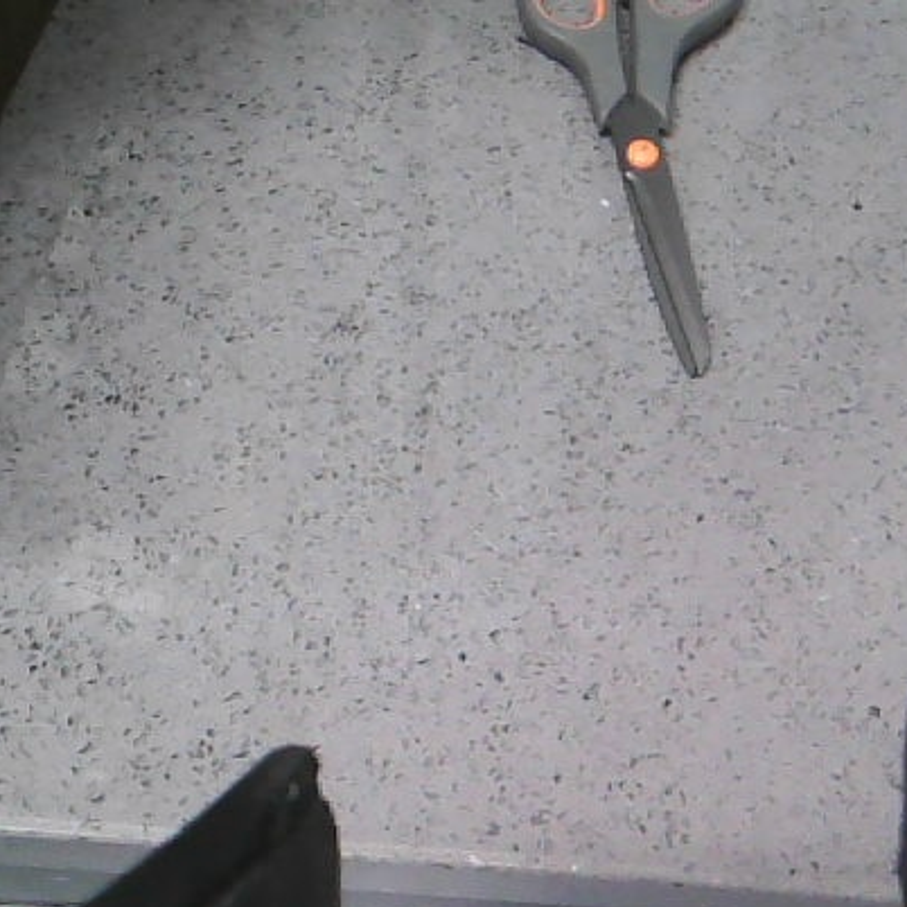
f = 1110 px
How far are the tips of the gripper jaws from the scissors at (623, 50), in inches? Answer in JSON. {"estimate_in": 12.5}
